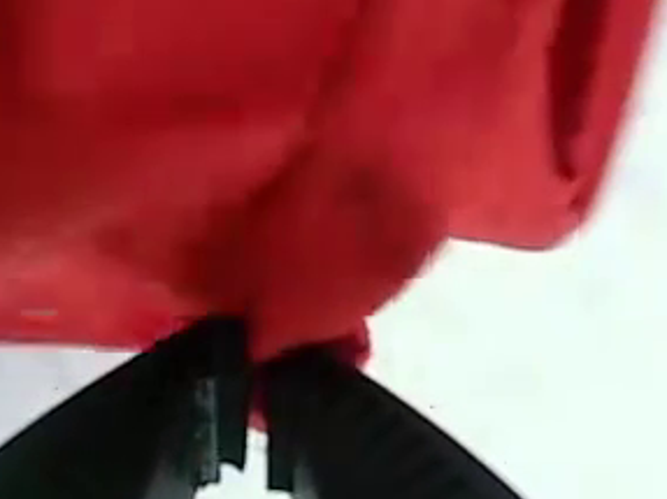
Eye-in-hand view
is the spot at (168,444) more distant from the lens than the spot at (470,407)
Return a boolean.
Answer: False
The spot at (505,242) and the spot at (379,402): which one is nearer to the camera?
Answer: The spot at (379,402).
Give me the range from the camera to the spot at (49,463). (Unit: centimetres)
Answer: 10.5cm.
Distance, the spot at (168,444) to the spot at (505,242)? (Unit: centimetres)
Answer: 6.5cm.
